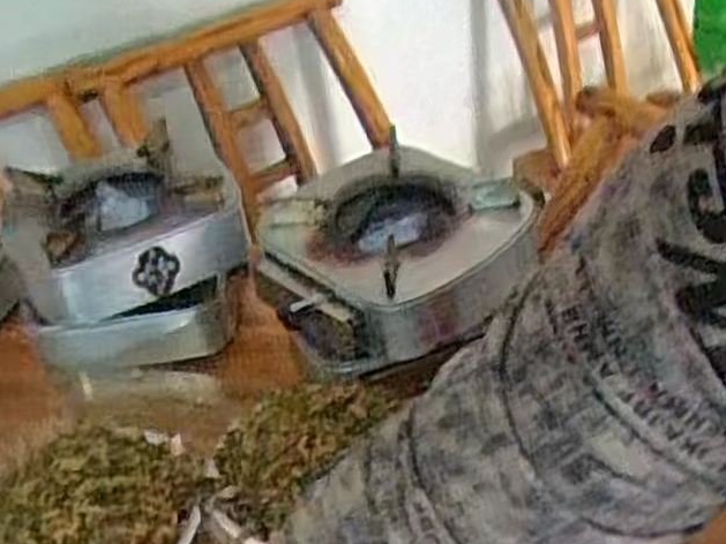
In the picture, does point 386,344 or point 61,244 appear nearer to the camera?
point 386,344

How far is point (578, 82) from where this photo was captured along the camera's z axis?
5.581ft

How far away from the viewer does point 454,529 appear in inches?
10.82

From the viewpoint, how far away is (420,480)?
0.286 metres

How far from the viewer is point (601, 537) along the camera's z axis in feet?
0.848

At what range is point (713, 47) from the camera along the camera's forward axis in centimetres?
248.5

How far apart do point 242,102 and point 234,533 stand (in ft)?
2.815

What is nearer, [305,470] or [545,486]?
[545,486]

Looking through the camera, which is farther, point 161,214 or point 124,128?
point 124,128

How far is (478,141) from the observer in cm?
177.4

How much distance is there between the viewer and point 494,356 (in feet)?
0.891

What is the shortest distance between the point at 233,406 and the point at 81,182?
0.847ft

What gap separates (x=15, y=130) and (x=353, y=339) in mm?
684

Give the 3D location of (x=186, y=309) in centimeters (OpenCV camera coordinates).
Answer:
(-15.4, 3.2, 79.6)

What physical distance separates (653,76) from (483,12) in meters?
0.517

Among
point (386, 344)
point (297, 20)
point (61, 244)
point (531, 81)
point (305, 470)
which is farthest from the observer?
point (531, 81)

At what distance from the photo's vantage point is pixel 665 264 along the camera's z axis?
0.218 meters

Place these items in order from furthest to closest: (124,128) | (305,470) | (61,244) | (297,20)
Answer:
(297,20), (124,128), (61,244), (305,470)

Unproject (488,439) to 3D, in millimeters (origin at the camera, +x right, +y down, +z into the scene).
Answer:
(37, 49, 265)

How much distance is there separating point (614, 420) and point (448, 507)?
0.208 feet

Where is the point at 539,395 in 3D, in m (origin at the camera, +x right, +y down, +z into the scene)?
(0.049, 0.035, 0.253)

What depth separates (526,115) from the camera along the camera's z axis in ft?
5.978

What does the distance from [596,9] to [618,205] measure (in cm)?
162.2
